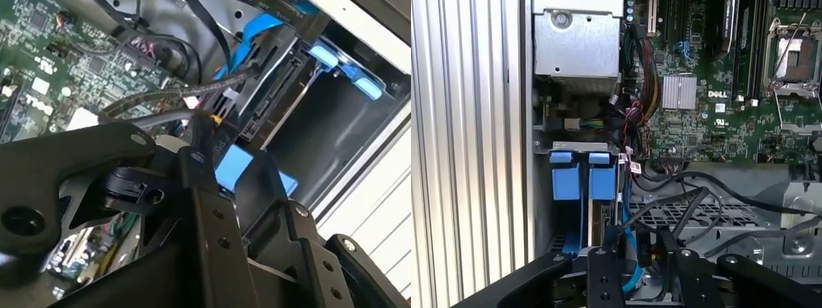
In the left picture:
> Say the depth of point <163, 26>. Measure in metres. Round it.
0.33
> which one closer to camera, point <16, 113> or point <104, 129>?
point <104, 129>
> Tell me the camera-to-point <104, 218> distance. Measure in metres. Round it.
0.11
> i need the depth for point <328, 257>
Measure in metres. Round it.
0.10
